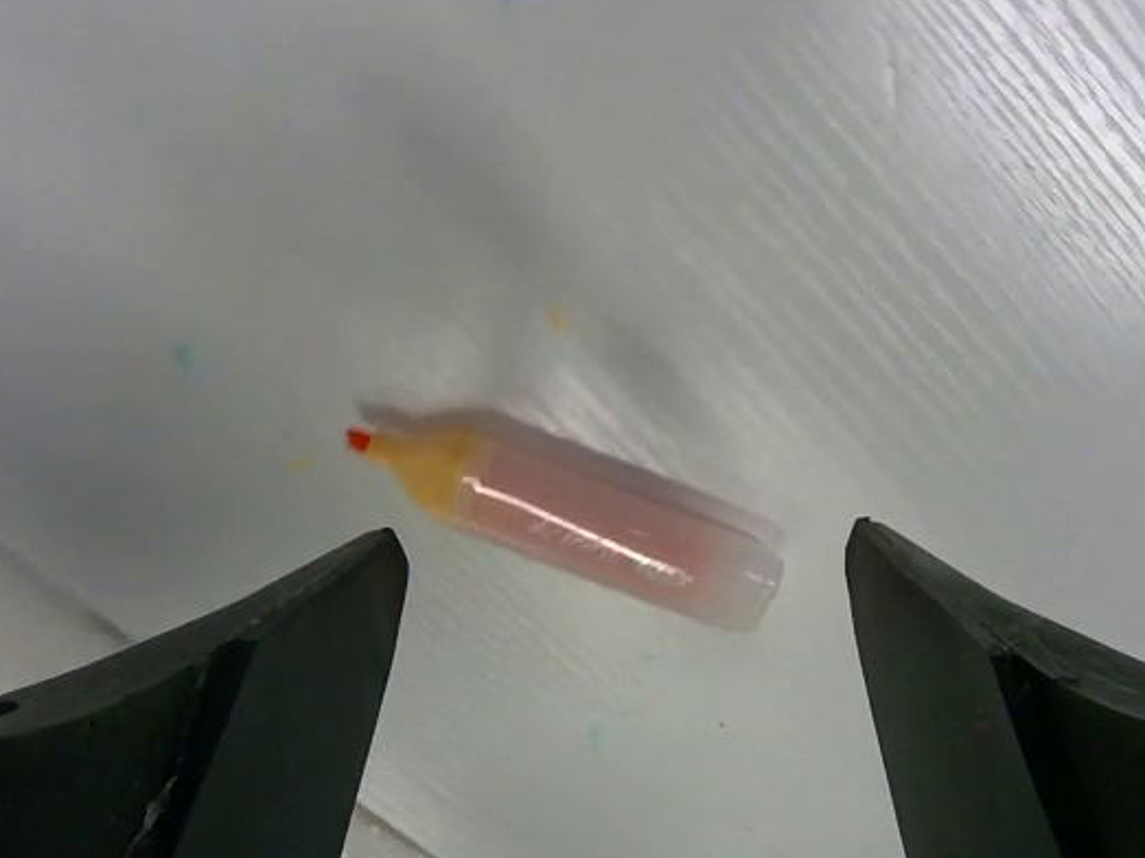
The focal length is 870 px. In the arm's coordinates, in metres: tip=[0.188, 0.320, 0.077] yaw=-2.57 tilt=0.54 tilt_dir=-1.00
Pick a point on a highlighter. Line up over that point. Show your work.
Highlighter: at (585, 513)
Where the gripper would land: (631, 443)
Gap right in the image: about -0.011 m
Gap up in the image: about -0.017 m
Image right, in the arm's axes = (cos(yaw), sin(yaw)) = (cos(-2.57), sin(-2.57)) = (-0.841, -0.541)
Image up, in the arm's axes = (-sin(yaw), cos(yaw)) = (0.541, -0.841)
Move = gap right * image right + gap up * image up = -0.011 * (-0.841, -0.541) + (-0.017) * (0.541, -0.841) = (0.000, 0.020) m
Target = tip + move = (0.188, 0.320) + (0.000, 0.020) = (0.188, 0.340) m
Length of the move = sqrt(0.000^2 + 0.020^2) = 0.02000 m
Lined up already (within 0.02 m)? 0.02000 >= 0.02, so no
